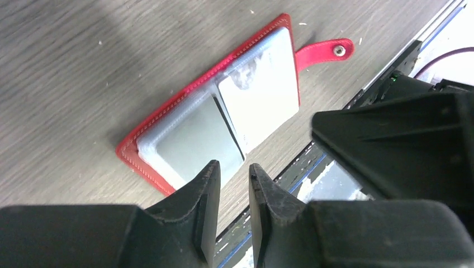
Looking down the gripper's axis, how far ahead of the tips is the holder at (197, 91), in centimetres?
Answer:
about 4.2 cm
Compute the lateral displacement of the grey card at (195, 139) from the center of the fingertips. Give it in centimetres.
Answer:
2.5 cm left
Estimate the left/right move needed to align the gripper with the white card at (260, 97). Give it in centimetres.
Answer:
2.2 cm right
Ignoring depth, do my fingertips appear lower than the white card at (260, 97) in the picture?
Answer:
yes
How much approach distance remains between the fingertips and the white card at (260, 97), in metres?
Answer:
about 0.071 m
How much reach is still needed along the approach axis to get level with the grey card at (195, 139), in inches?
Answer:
about 0.8 in
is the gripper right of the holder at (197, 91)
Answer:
yes
